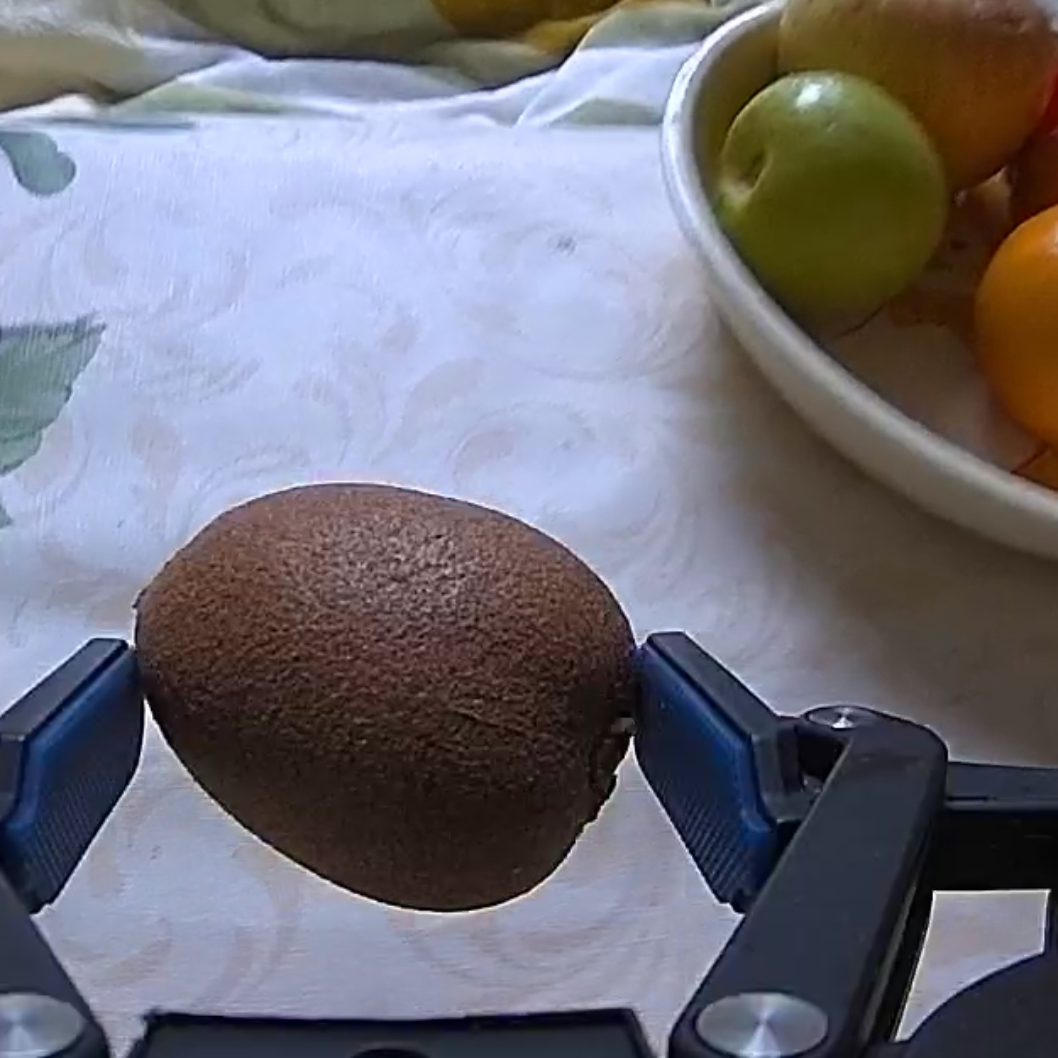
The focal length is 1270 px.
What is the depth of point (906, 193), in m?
0.248
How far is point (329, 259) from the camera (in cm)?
29.4
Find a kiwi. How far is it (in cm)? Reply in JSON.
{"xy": [385, 694], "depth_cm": 12.3}
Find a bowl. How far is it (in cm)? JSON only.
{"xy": [813, 364], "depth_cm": 22.7}
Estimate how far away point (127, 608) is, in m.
0.226
